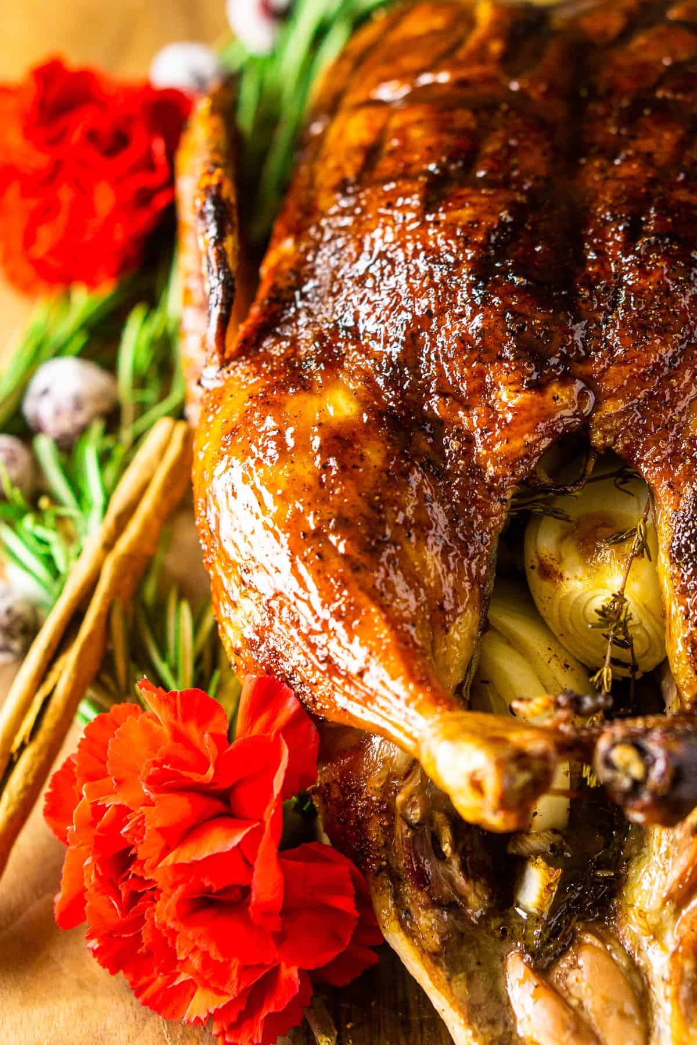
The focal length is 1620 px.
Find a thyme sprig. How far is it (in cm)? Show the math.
Location: (620, 609)
Edges: (605, 693), (647, 501)
Apparent span = √((647 - 605)² + (693 - 501)²) = 197 px
Actual span ≈ 5.5 cm
Depth = focal length × actual span / apparent span = 1620 × 5.5 / 197 = 45.2 cm
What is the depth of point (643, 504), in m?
0.465
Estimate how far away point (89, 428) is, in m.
0.630
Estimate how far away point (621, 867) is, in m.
0.450
